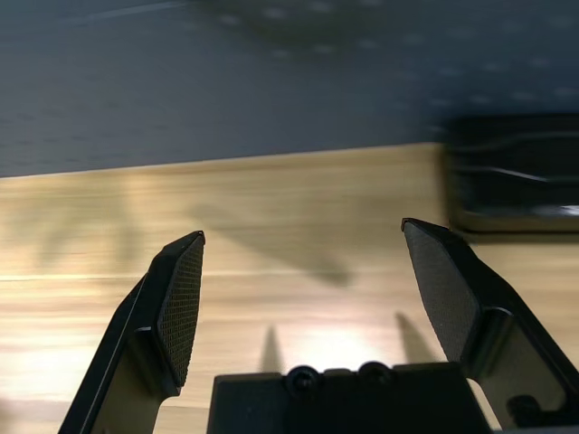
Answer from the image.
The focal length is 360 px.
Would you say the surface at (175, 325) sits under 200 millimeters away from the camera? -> yes
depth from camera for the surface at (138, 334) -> In camera coordinates, the surface at (138, 334) has a depth of 88 millimeters.
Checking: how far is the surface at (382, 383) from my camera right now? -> Along the camera's viewing axis, the surface at (382, 383) is 61 millimeters out.
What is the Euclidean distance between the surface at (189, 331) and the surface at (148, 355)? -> The distance separating the surface at (189, 331) and the surface at (148, 355) is roughly 22 millimeters.
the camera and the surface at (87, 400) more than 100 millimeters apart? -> no
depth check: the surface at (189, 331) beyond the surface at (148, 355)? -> yes
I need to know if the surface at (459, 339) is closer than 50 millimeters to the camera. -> no
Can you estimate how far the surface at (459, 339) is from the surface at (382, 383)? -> The segment joining the surface at (382, 383) and the surface at (459, 339) has a length of 37 millimeters.
